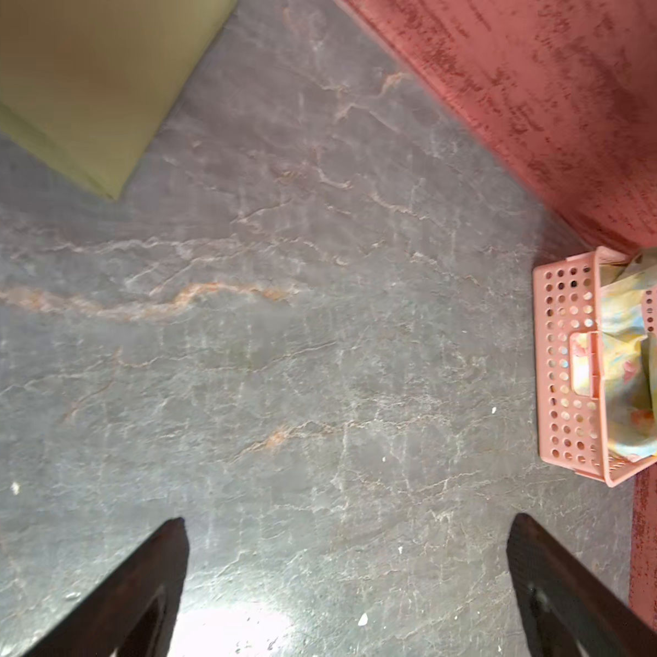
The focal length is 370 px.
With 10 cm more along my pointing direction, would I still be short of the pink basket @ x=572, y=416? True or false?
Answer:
true
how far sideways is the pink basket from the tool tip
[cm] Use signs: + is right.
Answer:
+26.8
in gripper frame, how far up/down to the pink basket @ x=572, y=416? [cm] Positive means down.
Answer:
+20.0
